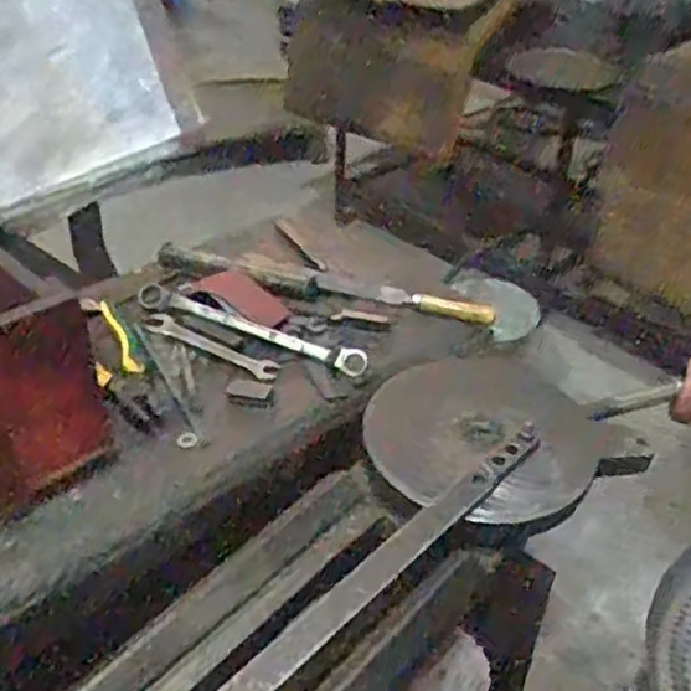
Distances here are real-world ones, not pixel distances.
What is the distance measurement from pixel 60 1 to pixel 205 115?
183mm

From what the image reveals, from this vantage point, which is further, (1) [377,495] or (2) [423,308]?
(2) [423,308]

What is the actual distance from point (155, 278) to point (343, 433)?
29.7cm

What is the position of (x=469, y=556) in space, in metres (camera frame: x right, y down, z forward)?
(0.092, 0.156, 0.602)

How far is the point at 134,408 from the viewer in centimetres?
73.0

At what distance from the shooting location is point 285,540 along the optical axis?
2.081ft

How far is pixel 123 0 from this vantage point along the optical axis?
2.828ft

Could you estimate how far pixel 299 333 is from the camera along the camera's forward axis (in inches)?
32.21

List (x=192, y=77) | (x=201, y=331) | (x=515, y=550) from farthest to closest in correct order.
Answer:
(x=192, y=77) → (x=201, y=331) → (x=515, y=550)

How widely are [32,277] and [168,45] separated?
276mm

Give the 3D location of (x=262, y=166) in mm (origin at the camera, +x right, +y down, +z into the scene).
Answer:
(-102, -221, 1065)

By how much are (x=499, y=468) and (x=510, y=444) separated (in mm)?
28

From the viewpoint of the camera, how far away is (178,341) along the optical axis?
2.675 ft

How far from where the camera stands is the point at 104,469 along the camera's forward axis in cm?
67.9

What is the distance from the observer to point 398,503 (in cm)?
63.4

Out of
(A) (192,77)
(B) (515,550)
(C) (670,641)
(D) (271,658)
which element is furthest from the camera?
(A) (192,77)

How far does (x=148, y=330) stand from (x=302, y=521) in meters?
0.288

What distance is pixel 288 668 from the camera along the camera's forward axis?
1.656 feet

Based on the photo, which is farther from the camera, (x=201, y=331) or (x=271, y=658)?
(x=201, y=331)

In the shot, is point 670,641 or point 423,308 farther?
point 423,308

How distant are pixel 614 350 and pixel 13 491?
652 mm

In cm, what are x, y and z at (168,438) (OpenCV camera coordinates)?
(-15.2, 8.1, 71.9)

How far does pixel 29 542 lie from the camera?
622mm
